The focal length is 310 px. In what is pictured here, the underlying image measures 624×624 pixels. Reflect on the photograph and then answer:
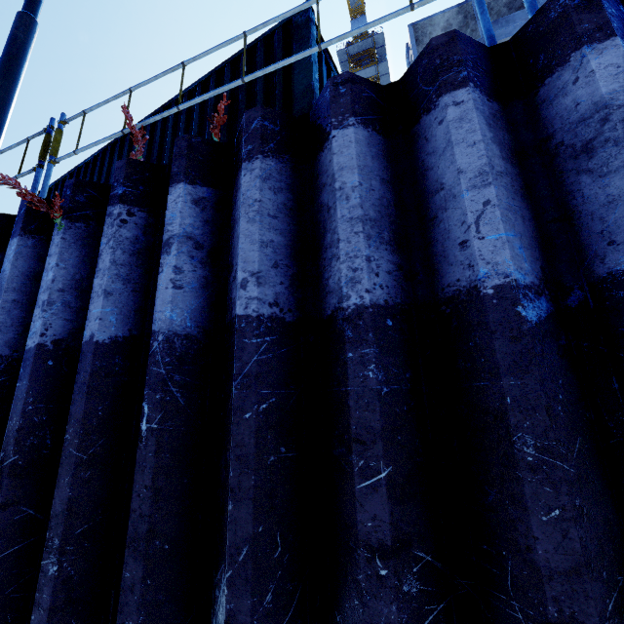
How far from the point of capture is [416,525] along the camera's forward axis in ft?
3.39

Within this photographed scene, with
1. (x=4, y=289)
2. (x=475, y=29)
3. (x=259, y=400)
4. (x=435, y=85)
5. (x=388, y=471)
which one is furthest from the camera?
(x=475, y=29)

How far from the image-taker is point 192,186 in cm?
182

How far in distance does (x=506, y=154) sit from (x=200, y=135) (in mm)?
3710

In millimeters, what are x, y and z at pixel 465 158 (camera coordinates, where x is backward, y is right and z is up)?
(-1235, 608, 608)

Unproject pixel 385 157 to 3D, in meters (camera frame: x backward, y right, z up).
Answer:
(-1.50, 0.35, 0.74)

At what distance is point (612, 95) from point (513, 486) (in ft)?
4.53

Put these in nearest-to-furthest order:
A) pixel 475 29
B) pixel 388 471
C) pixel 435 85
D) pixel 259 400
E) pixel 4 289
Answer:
pixel 388 471 < pixel 259 400 < pixel 435 85 < pixel 4 289 < pixel 475 29

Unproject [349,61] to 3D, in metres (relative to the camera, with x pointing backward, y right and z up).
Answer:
(-37.88, 4.56, 30.36)

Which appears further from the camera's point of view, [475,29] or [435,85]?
[475,29]

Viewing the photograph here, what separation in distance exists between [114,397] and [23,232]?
1.63 m

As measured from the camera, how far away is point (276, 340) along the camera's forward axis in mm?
1386

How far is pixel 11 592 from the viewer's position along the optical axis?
1.56 m

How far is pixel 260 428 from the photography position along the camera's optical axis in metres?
1.26

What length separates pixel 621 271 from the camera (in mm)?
1021

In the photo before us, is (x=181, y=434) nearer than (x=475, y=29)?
Yes

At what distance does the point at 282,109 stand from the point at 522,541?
3.66 m

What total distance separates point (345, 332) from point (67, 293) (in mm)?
1890

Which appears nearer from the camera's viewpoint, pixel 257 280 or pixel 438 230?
pixel 438 230

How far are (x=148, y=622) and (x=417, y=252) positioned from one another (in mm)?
1838

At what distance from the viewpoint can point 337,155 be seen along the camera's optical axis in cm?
146

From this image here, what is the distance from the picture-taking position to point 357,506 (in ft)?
3.42

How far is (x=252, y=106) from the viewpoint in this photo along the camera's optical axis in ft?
11.5
